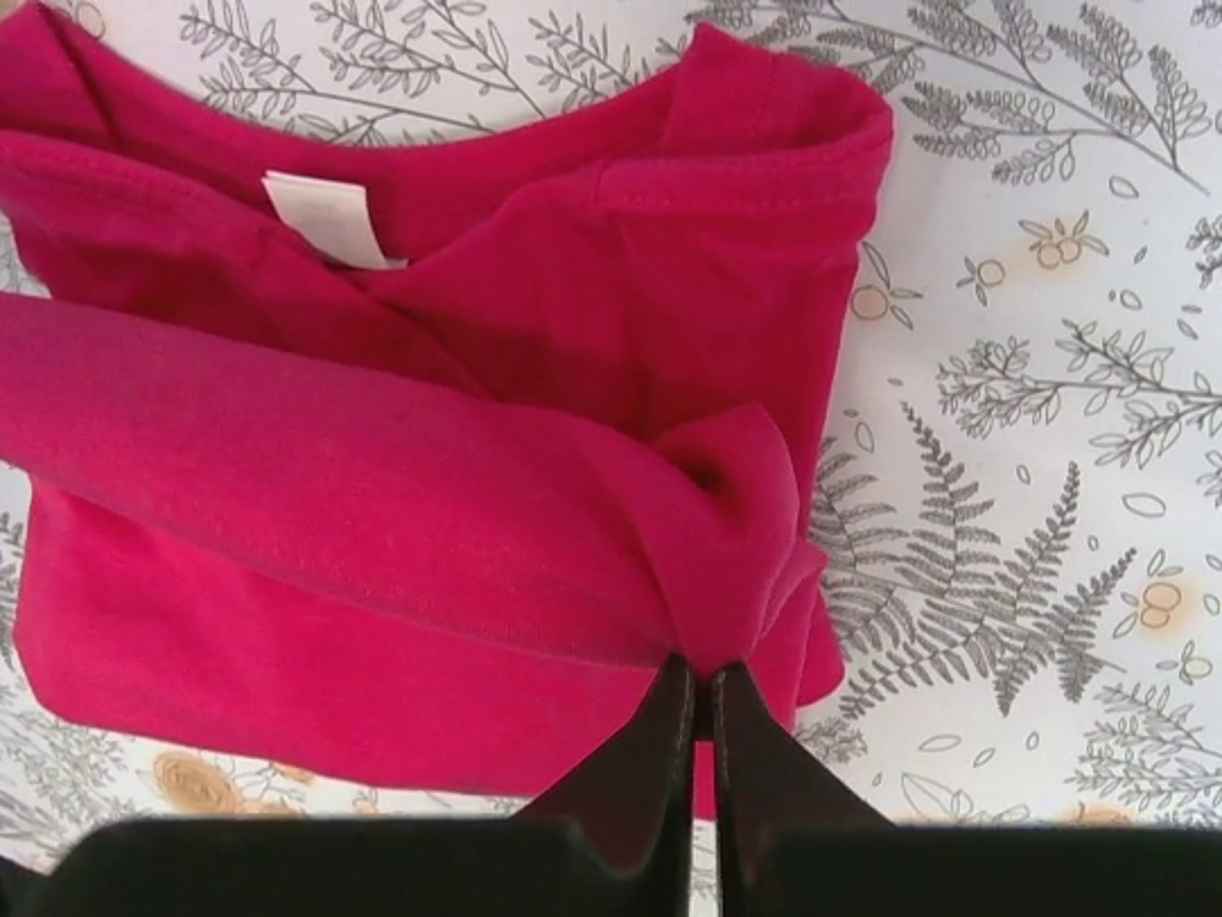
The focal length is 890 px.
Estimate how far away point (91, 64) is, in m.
0.218
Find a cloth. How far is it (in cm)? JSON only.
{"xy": [581, 394], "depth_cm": 21.9}
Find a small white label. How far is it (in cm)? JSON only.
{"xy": [324, 213], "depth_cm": 20.7}
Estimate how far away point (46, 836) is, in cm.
40.5
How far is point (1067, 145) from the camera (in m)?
0.182
